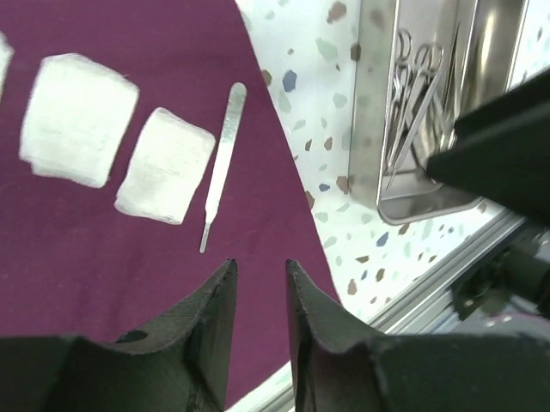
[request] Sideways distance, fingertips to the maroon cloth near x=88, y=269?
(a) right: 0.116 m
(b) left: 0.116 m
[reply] (b) left: 0.116 m
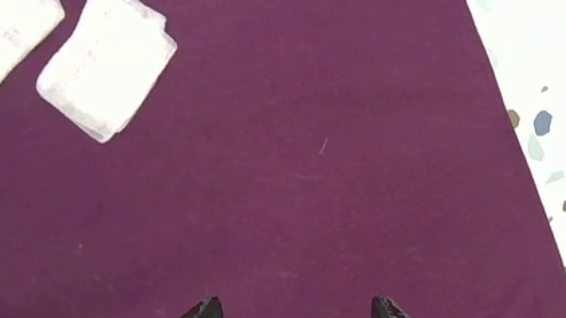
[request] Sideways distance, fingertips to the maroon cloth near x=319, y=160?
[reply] right: 0.005 m
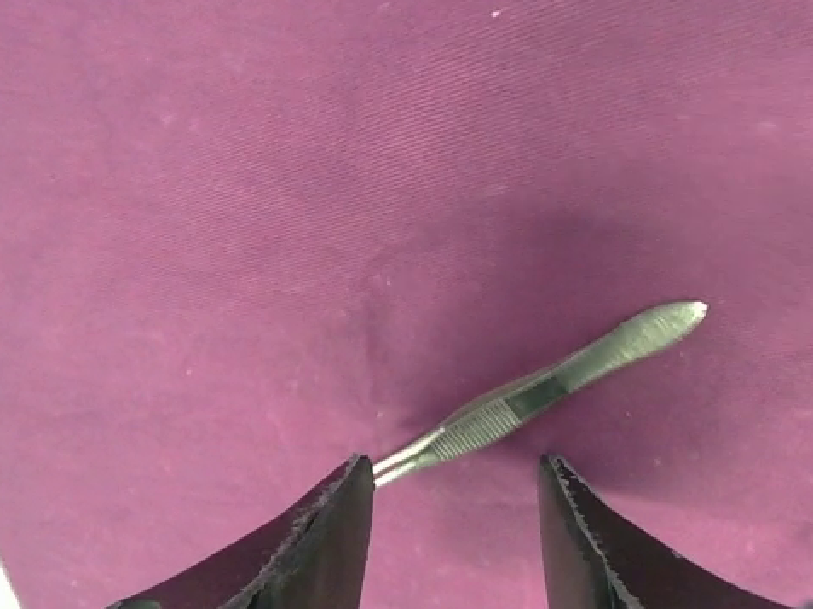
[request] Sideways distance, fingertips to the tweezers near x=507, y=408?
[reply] right: 0.011 m
